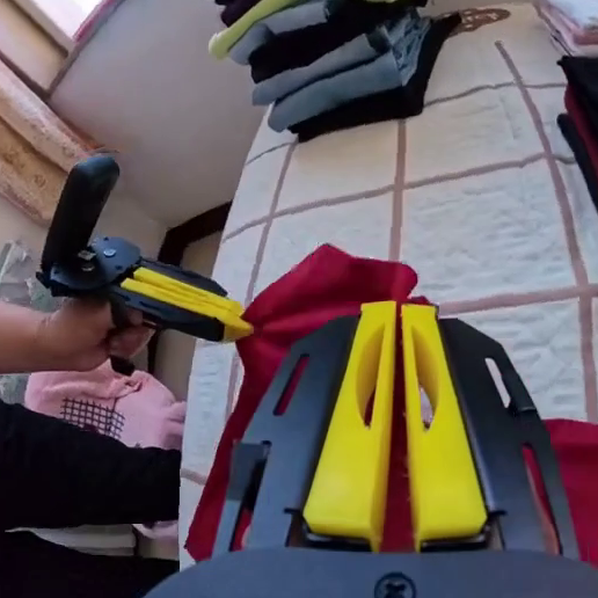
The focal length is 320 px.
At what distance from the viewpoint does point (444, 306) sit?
13.44 inches

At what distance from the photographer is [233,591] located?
44mm

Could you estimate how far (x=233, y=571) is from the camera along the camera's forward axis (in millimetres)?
48

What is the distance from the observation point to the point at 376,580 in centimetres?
4.0

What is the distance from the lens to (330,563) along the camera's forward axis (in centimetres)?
4.5
